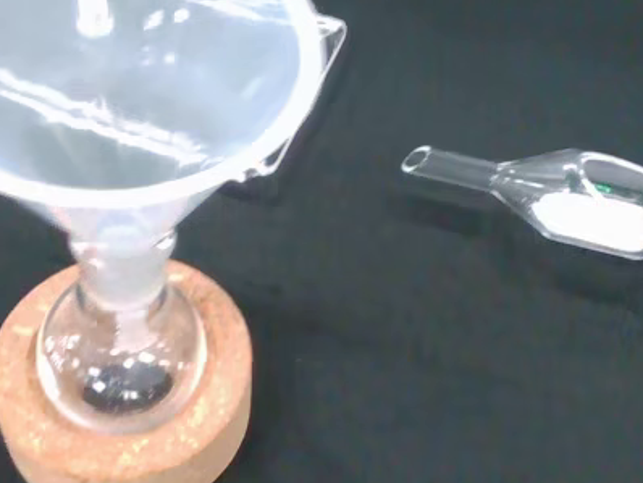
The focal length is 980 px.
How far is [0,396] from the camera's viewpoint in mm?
292

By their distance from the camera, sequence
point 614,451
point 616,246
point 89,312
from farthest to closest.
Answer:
point 616,246, point 614,451, point 89,312

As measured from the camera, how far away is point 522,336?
1.157ft

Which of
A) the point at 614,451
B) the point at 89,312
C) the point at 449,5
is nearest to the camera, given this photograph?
the point at 89,312

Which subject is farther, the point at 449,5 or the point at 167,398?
the point at 449,5

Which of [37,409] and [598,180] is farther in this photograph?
[598,180]

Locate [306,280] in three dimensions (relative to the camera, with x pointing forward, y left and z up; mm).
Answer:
(362, 6, -14)

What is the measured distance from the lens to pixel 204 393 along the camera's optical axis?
29.8cm

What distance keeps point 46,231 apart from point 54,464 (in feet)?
0.369

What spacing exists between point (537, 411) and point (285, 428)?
8.5 centimetres

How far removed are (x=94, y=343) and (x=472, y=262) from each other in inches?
5.95

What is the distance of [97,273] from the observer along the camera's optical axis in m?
0.263

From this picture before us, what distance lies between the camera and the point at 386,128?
412 mm

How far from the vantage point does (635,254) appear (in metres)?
0.376

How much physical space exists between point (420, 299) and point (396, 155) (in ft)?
0.233

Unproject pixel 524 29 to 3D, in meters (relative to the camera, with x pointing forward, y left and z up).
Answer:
(0.455, -0.093, 0.097)

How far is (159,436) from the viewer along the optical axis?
289mm

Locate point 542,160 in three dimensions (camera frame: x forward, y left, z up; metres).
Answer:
(0.391, -0.087, 0.032)

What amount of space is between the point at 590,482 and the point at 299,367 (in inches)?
4.00

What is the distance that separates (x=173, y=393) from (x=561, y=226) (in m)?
0.169

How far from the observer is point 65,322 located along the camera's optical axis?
290 mm

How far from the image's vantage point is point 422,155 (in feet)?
1.303

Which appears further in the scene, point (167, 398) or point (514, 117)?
point (514, 117)
